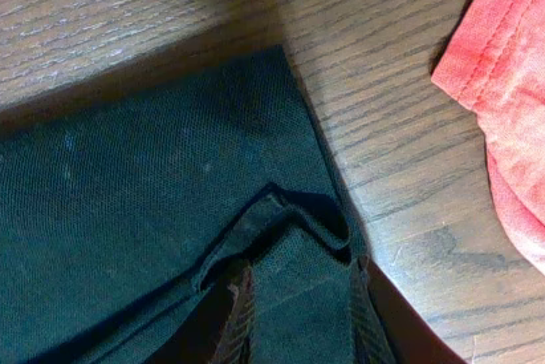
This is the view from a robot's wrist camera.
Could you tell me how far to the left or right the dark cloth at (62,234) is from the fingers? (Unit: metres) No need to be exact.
0.09 m to the left
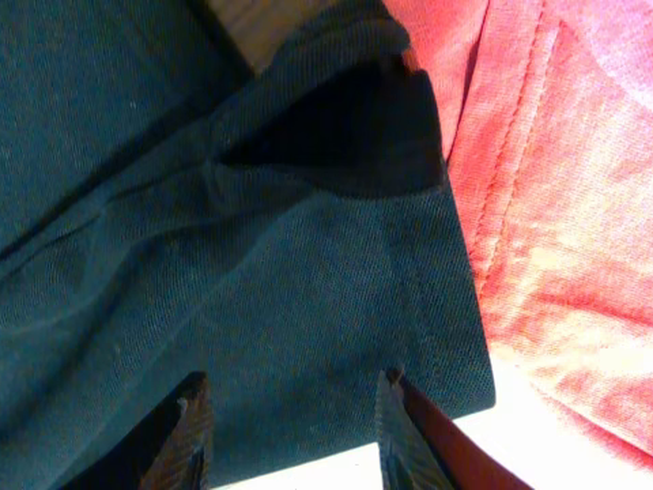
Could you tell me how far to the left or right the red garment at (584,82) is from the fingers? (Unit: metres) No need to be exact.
0.07 m to the right
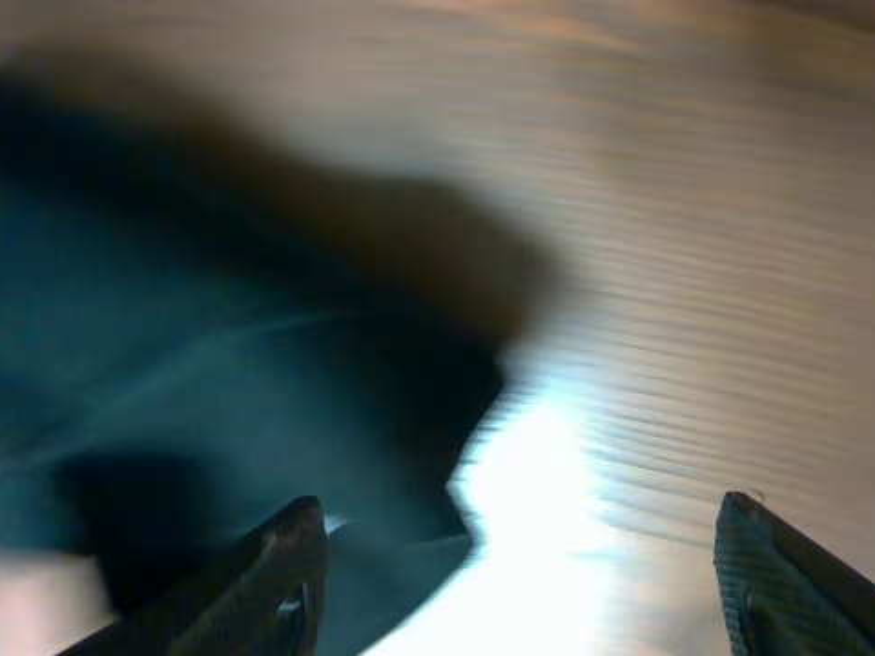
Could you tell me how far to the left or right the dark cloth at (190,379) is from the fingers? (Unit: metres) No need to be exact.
0.10 m to the left
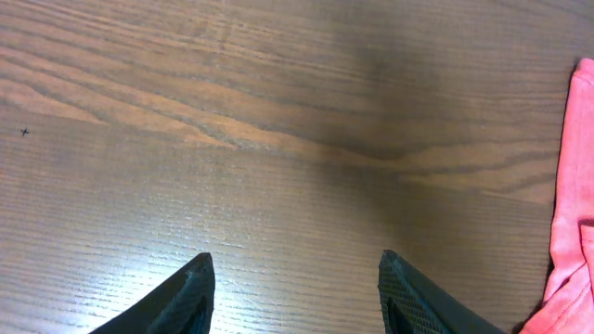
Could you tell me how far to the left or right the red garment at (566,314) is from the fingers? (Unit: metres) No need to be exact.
0.22 m to the right
